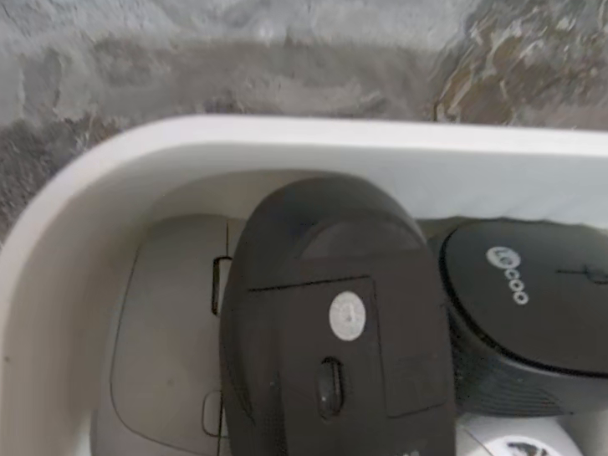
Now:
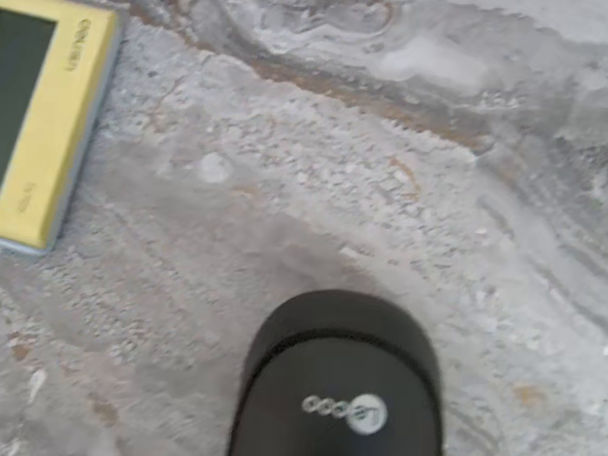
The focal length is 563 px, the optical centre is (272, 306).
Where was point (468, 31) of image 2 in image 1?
out of view
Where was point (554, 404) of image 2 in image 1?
out of view
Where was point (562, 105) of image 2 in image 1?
out of view
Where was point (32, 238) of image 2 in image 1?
out of view
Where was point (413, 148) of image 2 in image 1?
out of view
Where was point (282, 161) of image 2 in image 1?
out of view
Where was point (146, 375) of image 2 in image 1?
out of view
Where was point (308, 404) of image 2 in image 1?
out of view
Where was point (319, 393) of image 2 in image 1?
out of view
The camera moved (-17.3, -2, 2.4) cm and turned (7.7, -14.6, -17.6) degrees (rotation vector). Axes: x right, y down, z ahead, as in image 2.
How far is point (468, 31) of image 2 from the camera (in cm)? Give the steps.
Same point in image 1: out of view, so can't triangulate
Estimated depth ~ 19.0 cm
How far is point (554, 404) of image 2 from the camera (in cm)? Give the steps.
Same point in image 1: out of view, so can't triangulate
Estimated depth ~ 16.9 cm
